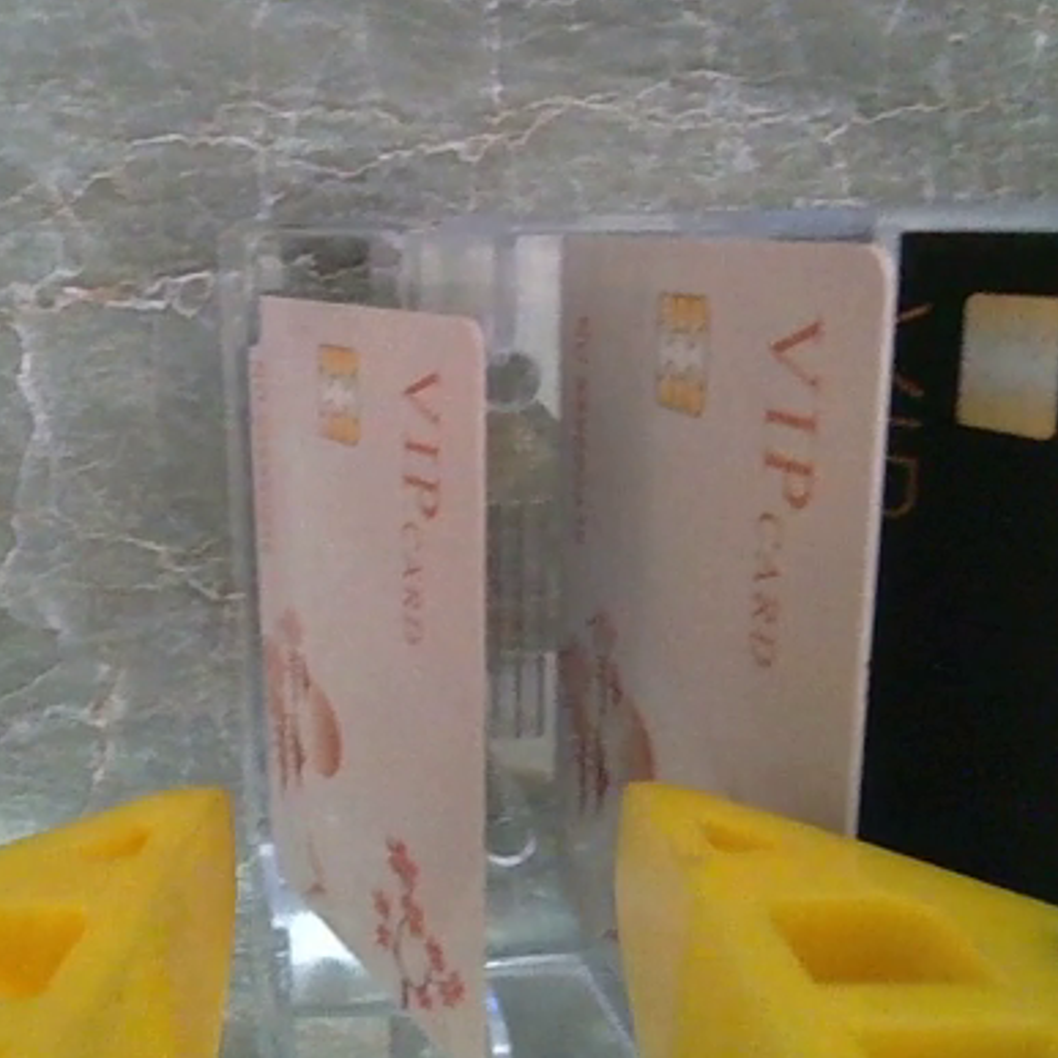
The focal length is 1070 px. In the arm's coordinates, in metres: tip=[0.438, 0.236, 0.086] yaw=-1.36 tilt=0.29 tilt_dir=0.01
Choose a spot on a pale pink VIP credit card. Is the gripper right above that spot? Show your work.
Pale pink VIP credit card: at (370, 660)
Spot straight below the gripper: (412, 728)
Offset right in the image ≈ -0.004 m
Offset up in the image ≈ 0.003 m
Image right, in the arm's axes = (cos(yaw), sin(yaw)) = (cos(-1.36), sin(-1.36)) = (0.209, -0.978)
Image up, in the arm's axes = (-sin(yaw), cos(yaw)) = (0.978, 0.209)
Move = offset right * image right + offset up * image up = -0.004 * (0.209, -0.978) + 0.003 * (0.978, 0.209) = (0.002, 0.005) m
New position = tip + move = (0.438, 0.236) + (0.002, 0.005) = (0.440, 0.241) m
Distance to move = sqrt(0.002^2 + 0.005^2) = 0.005 m
Lined up (within 0.02 m)? 0.005 < 0.02, so yes
